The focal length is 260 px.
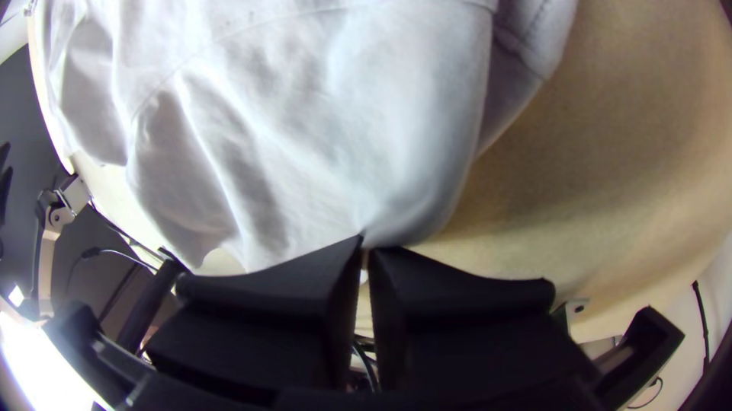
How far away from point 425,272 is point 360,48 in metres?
0.059

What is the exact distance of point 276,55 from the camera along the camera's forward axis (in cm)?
6.7

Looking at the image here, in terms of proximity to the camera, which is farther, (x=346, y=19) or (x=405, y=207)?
(x=405, y=207)

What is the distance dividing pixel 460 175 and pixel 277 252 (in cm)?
9.9

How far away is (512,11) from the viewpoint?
1.85 inches

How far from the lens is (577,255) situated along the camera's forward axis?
0.091 metres

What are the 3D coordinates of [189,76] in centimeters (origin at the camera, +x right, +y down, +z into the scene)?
(-6.6, -3.7, 7.8)

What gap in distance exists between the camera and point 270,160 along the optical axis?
0.093m

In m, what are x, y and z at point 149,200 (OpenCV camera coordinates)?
(-0.109, 0.014, 0.099)

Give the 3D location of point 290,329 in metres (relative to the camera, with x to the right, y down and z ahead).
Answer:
(-0.012, 0.026, 0.037)

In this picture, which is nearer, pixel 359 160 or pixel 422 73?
pixel 422 73

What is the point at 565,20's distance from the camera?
0.042 metres

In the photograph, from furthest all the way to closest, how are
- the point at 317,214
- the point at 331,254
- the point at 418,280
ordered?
the point at 317,214
the point at 331,254
the point at 418,280

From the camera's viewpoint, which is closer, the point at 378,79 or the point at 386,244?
the point at 378,79

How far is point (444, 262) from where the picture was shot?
111mm

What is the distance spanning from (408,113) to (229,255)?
161 millimetres

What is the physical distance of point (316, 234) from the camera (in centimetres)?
11.3

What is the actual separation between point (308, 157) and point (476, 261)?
85 mm

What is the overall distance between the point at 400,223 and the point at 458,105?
0.045 m

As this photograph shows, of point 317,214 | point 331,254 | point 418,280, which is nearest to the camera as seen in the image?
point 418,280

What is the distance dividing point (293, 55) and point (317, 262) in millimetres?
58

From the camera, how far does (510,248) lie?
9.7 cm

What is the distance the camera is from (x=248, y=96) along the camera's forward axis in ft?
0.251
